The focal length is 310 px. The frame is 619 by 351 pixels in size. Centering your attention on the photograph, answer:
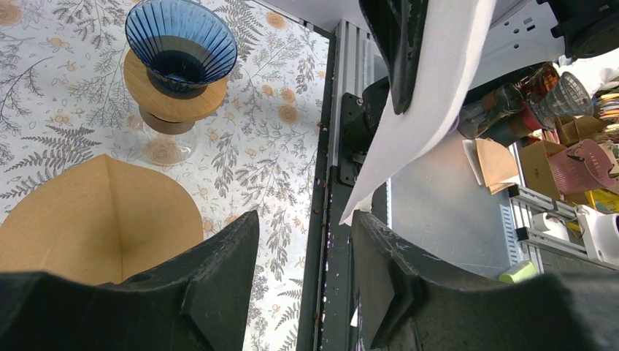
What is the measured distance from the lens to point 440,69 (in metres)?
0.116

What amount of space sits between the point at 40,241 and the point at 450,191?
0.686m

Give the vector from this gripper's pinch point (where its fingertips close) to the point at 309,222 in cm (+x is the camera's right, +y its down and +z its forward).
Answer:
(0.0, 5.1, 35.3)

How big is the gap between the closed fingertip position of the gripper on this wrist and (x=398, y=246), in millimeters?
60

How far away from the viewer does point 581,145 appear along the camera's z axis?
226.0 cm

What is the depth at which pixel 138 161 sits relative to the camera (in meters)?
0.416

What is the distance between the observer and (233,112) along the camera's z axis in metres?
0.510

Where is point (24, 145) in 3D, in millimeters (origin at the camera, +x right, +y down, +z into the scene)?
(-337, -39, 365)

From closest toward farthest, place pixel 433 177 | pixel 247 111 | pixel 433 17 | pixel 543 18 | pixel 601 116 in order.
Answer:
1. pixel 433 17
2. pixel 543 18
3. pixel 247 111
4. pixel 433 177
5. pixel 601 116

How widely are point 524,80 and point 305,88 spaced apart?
54.3cm

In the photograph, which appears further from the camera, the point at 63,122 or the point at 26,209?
the point at 63,122

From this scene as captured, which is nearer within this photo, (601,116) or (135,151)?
(135,151)

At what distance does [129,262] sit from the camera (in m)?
0.247

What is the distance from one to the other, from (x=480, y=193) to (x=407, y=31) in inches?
28.07

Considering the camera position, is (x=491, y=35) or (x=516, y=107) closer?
(x=491, y=35)

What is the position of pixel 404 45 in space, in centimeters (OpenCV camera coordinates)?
(3.8, -5.5, 12.8)

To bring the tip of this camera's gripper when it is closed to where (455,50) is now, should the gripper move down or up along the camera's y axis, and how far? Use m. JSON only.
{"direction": "up", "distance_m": 0.063}

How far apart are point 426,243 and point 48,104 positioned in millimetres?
629

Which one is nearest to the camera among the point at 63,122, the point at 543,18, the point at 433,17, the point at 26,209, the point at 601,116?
the point at 433,17

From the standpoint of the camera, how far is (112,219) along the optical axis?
0.231 metres

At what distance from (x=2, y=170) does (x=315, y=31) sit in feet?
1.945

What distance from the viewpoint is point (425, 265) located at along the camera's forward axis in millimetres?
82

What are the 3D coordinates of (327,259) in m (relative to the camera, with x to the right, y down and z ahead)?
(0.026, 0.126, 0.494)

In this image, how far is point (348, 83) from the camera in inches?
25.80

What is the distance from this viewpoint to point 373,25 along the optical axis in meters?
0.162

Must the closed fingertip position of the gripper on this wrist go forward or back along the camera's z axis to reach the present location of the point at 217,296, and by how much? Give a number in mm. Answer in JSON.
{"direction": "back", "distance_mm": 71}

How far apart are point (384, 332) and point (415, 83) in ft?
0.319
